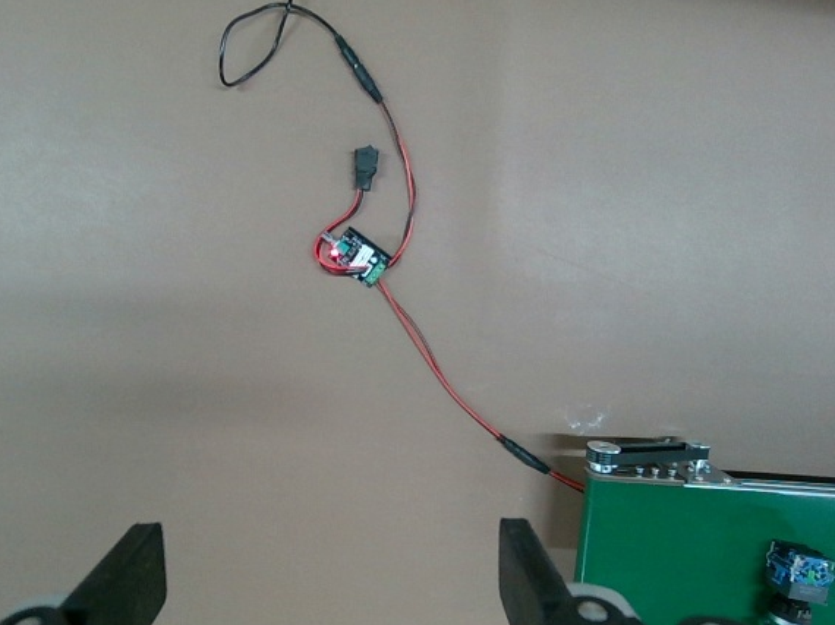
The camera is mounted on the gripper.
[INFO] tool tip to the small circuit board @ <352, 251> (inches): 14.8
